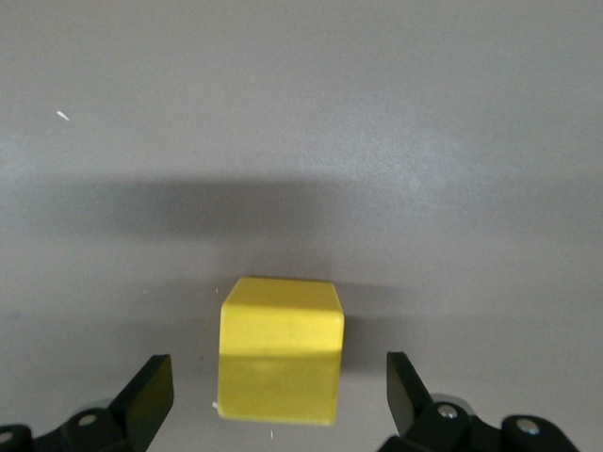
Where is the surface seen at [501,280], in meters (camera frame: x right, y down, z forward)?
(0.105, 0.028, 0.192)

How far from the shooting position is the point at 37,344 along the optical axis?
193 mm

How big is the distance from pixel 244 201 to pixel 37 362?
0.464 feet

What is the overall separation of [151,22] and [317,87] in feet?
0.290

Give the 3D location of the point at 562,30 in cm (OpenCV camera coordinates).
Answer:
(13.0, -9.9, 18.2)

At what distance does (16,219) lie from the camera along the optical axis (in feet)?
0.615

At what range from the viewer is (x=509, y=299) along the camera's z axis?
0.193 metres

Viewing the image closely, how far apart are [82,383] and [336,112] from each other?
19.8 cm

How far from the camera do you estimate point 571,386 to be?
0.647ft

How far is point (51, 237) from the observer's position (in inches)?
7.42

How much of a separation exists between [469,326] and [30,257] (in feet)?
0.771

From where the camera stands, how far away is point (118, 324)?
0.193 metres

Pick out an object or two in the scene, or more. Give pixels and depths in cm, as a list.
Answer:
- block [280,353]: 14.8 cm

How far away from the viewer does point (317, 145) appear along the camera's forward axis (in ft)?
0.610

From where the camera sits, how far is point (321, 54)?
0.182 meters
